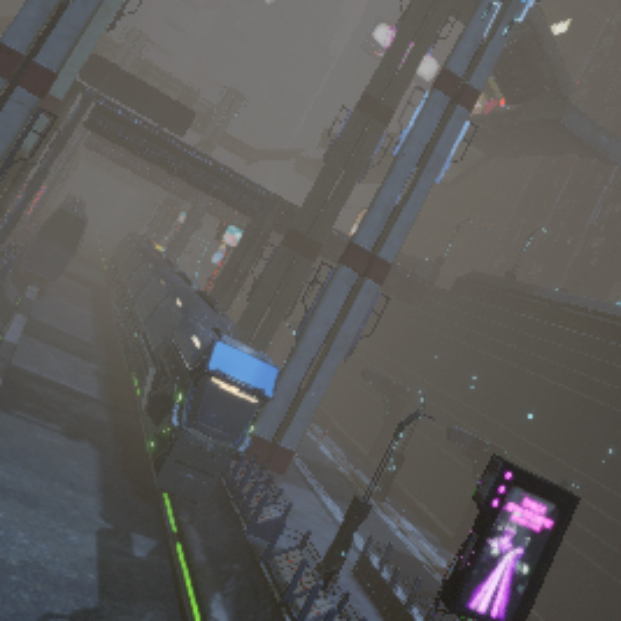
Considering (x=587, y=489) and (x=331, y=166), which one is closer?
(x=587, y=489)

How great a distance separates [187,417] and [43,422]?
21.9 ft

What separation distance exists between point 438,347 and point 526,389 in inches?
420

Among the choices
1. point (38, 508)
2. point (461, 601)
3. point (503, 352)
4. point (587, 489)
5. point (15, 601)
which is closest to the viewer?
point (461, 601)

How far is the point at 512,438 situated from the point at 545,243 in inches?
1082

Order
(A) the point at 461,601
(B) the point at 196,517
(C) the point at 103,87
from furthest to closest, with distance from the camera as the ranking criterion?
(C) the point at 103,87 → (B) the point at 196,517 → (A) the point at 461,601

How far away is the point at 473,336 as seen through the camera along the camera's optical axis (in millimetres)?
45534

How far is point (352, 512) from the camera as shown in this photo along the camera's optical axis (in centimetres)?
2388

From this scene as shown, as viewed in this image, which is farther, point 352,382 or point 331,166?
point 352,382

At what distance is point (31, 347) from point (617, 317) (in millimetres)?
28748

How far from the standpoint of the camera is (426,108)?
32298 millimetres

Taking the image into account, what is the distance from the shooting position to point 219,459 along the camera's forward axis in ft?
85.9

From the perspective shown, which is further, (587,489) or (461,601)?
(587,489)

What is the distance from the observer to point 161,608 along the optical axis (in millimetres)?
20123

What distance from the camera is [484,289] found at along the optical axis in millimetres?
48073

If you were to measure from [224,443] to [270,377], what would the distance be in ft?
8.38

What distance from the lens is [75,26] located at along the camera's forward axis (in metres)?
28.0

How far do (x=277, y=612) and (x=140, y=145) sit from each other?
33.1 m

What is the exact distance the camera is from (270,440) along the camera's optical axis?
32812 millimetres

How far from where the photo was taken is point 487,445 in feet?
122

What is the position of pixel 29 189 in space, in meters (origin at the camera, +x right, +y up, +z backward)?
(-16.07, 7.39, -45.54)

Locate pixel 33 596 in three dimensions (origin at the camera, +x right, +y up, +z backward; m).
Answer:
(-5.73, -5.94, -17.98)

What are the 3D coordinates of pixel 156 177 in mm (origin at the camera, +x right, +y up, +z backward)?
(-14893, 13710, -76159)
